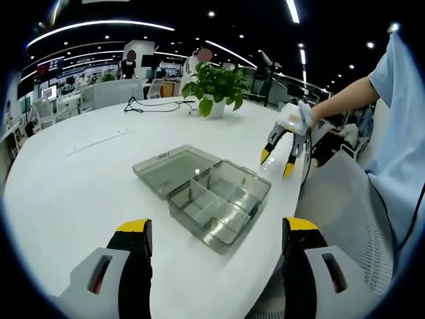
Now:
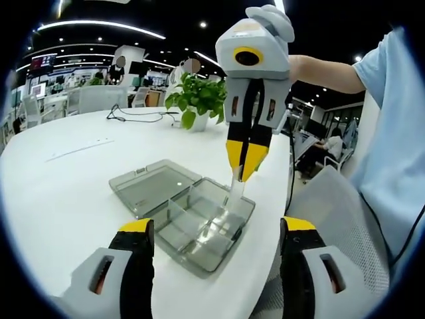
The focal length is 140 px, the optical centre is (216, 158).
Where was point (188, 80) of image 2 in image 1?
[203, 69]
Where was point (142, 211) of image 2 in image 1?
[166, 191]
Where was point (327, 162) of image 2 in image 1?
[342, 149]
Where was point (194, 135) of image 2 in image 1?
[211, 121]
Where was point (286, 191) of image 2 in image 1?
[301, 175]
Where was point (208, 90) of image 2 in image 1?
[223, 77]
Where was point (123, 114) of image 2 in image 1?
[141, 106]
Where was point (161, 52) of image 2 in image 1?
[172, 43]
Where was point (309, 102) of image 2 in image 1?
[325, 88]
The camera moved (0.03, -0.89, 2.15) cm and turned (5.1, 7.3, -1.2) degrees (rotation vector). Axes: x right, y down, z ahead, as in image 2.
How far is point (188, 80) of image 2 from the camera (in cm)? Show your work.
Match in image 1: (203, 69)
Lens distortion: too large to triangulate
Depth by eye ~ 64.4 cm
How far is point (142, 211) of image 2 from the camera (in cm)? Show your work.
Match in image 1: (166, 191)
Lens distortion: too large to triangulate
Depth by eye ~ 18.5 cm
